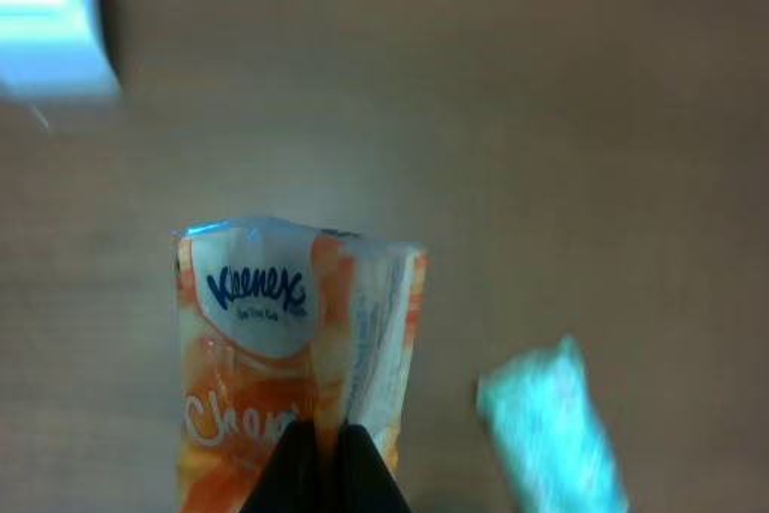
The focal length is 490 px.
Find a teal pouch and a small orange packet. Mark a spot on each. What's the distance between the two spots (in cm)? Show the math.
Teal pouch: at (537, 409), depth ≈ 34.2 cm
Small orange packet: at (299, 294), depth ≈ 9.1 cm
Gap across the image ≈ 17.6 cm
Depth gap = 34.2 - 9.1 = 25.1 cm
Straight-line distance = sqrt(gap across the image^2 + depth gap^2) = sqrt(17.6^2 + 25.1^2) = 30.7 cm
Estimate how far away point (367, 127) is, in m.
0.356
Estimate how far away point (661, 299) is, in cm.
37.4
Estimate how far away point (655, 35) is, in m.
0.388
